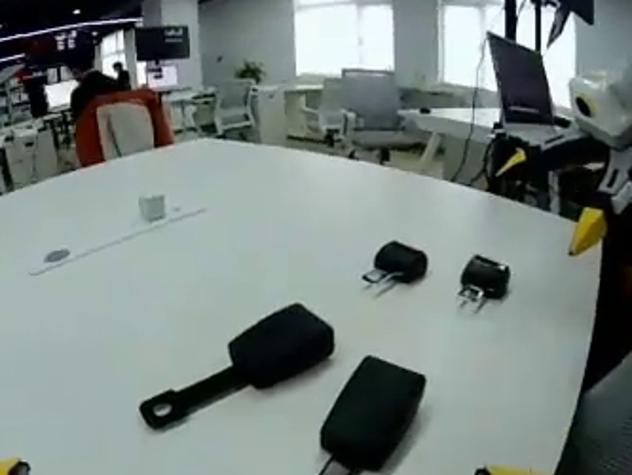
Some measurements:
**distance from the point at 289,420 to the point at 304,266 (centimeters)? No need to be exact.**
around 23 cm

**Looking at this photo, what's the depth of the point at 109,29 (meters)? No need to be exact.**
around 5.40 m

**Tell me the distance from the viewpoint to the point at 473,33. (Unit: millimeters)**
around 3817 mm

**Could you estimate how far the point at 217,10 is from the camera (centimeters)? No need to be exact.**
around 571 cm

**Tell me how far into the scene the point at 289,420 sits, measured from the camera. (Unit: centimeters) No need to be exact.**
around 26 cm

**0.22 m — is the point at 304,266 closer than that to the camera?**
nope

